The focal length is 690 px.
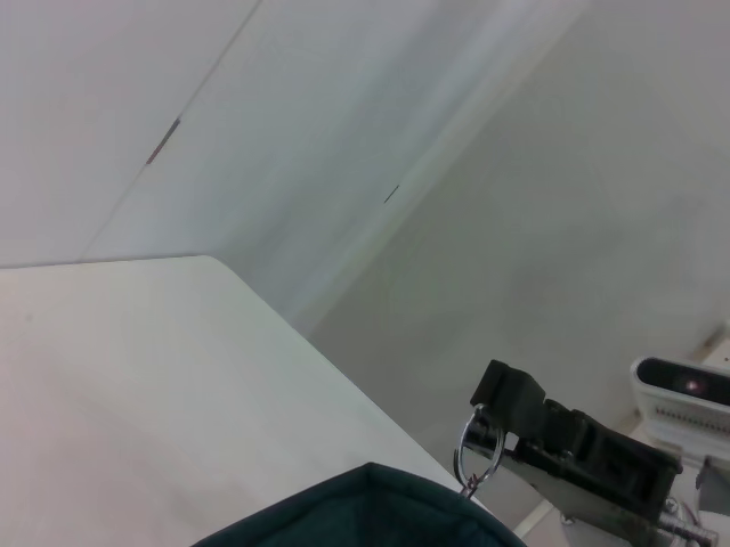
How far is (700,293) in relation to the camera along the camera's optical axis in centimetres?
151.2

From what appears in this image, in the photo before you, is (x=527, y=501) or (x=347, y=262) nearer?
(x=347, y=262)

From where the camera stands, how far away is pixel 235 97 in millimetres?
556

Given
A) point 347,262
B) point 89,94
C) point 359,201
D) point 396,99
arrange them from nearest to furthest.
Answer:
point 89,94 → point 396,99 → point 359,201 → point 347,262

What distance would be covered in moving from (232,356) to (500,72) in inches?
31.62

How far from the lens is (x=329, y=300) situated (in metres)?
1.526

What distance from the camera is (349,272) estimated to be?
1.471 meters

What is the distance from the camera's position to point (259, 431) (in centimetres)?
55.9

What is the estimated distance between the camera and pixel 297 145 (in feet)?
2.385

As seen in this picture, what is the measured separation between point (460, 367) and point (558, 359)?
0.716ft

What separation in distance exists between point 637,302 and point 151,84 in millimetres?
1314

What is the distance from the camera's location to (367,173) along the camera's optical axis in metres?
1.007

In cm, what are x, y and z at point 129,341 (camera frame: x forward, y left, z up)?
(53.3, 17.4, -5.0)

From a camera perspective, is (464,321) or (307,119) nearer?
(307,119)

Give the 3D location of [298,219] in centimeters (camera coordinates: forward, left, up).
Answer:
(91.1, 7.8, 7.5)

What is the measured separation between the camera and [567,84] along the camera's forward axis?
4.817ft

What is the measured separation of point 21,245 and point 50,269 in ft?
0.158

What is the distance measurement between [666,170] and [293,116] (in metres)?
1.071

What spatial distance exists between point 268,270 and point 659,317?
0.964 metres

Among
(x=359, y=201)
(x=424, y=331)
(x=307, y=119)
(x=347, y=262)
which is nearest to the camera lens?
(x=307, y=119)

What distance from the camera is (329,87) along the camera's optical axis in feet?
2.230

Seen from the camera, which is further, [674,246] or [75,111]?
[674,246]

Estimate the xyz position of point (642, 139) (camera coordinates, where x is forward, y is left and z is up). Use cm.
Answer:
(146.3, -59.5, 28.6)
